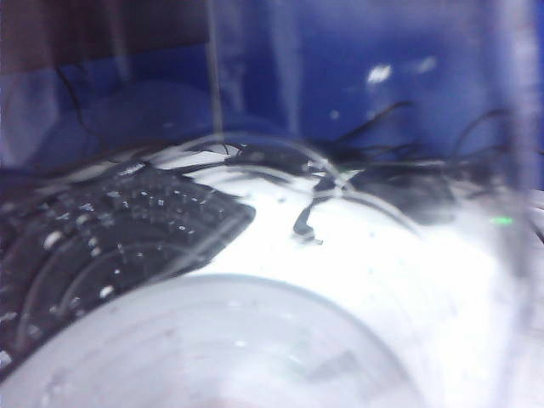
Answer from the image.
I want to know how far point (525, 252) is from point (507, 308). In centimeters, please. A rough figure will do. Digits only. 7
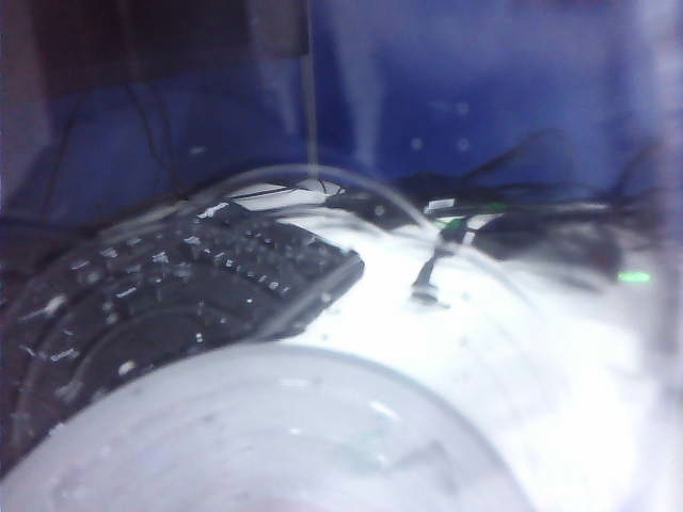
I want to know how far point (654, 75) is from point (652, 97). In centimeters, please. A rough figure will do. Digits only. 2
